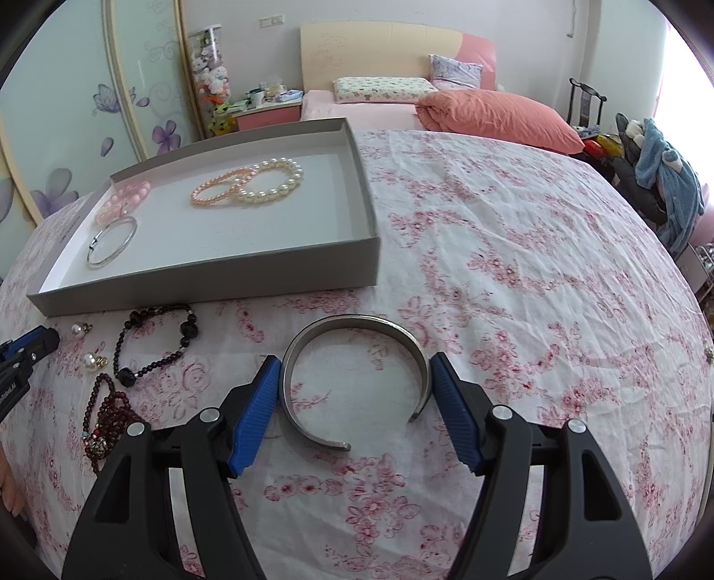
> The spot at pixel x=167, y=191 vs the spot at pixel x=325, y=72: is the first one nearer the camera?
a) Yes
b) No
a) Yes
> Is the open silver cuff near x=352, y=370 nearer than 0.085 metres to the camera or not?
a) No
b) Yes
a) No
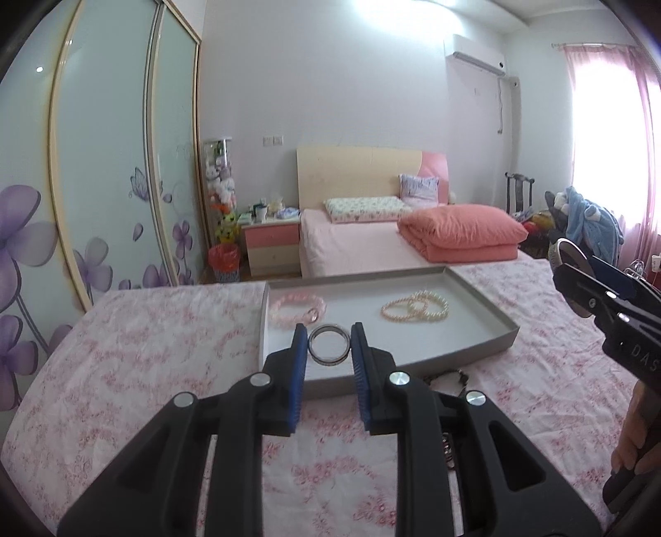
> The spot at pixel x=439, y=377 vs the spot at pixel x=311, y=162: is the first one nearer the camera?
a) No
b) Yes
b) Yes
> Is the spot at pixel x=509, y=160 nearer than 4 metres to the camera or not?
a) No
b) Yes
b) Yes
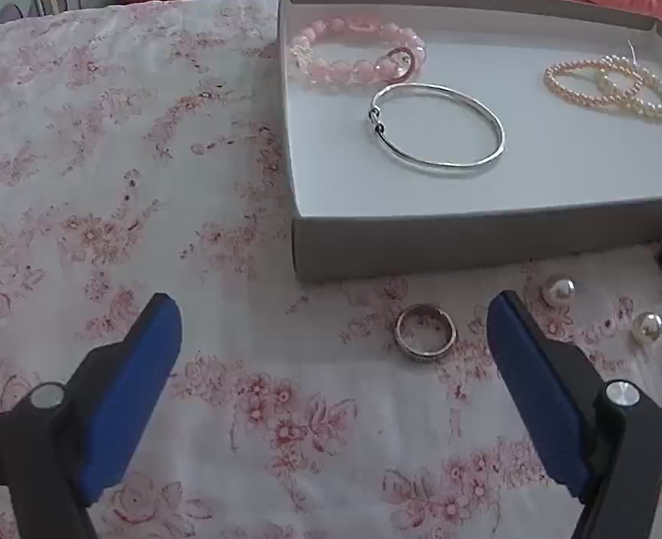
> The spot at pixel x=225, y=417 vs the spot at pixel x=214, y=168: is the first one nearer the camera?
a) Yes
b) No
a) Yes
> Is the spot at pixel x=291, y=335 nearer than 0.3 metres to the camera or not?
a) Yes
b) No
a) Yes
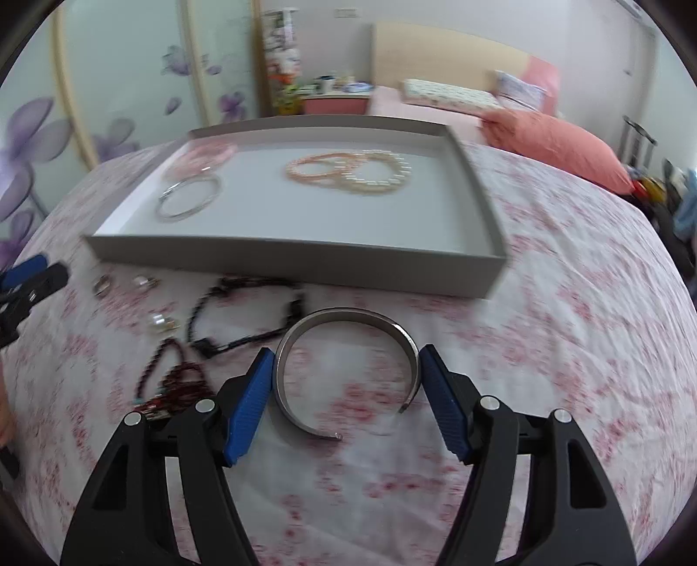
> The open silver cuff near x=344, y=316 vs the spot at pixel x=261, y=72: is the first one nearer the camera?
a) Yes
b) No
a) Yes
> Is the spot at pixel x=537, y=206 nearer than 0.49 metres to the camera or not?
a) Yes
b) No
a) Yes
